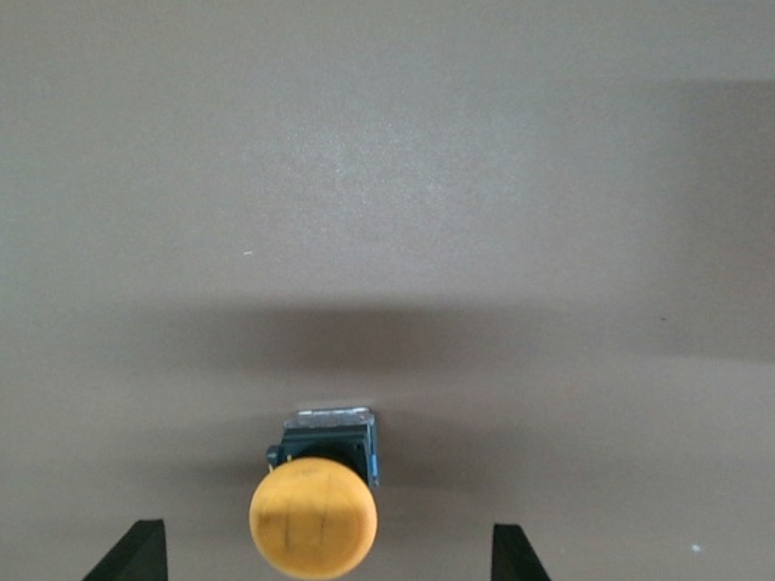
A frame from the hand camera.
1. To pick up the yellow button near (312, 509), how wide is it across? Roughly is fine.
Around 4 centimeters across.
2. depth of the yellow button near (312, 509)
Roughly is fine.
About 16 centimeters.
